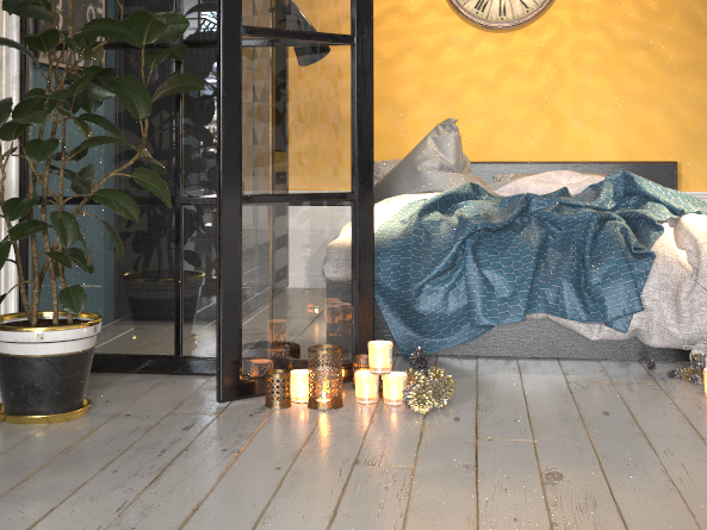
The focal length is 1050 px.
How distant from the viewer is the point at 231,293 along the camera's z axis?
3.43 metres

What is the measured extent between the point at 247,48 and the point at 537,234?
1.52 meters

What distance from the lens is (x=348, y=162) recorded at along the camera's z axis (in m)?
3.70

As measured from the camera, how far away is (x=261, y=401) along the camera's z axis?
3513 mm

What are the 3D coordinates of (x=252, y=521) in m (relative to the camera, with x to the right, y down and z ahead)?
(-0.22, 0.55, 2.39)

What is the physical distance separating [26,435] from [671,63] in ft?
14.7

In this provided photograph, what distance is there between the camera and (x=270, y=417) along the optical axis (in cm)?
331

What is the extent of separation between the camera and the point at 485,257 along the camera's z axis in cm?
419

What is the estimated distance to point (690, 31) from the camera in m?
6.14

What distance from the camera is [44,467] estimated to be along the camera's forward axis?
278cm

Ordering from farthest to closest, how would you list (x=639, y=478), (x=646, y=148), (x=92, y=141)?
1. (x=646, y=148)
2. (x=92, y=141)
3. (x=639, y=478)

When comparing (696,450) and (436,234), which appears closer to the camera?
(696,450)

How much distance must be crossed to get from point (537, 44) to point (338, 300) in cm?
312

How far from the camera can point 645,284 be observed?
4.07 metres

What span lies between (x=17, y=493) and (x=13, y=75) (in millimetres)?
1842

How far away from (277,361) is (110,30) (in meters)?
1.23

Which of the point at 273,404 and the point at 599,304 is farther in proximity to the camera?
the point at 599,304

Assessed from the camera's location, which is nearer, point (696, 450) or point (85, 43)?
point (696, 450)

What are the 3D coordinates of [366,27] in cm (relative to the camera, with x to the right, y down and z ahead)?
(5, -84, 369)

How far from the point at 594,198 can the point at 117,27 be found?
7.54 ft

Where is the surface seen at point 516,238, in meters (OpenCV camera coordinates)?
(0.65, -0.11, 4.25)

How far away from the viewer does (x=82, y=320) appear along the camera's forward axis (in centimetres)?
343

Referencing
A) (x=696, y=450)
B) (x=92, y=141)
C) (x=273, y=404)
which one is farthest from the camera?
(x=273, y=404)
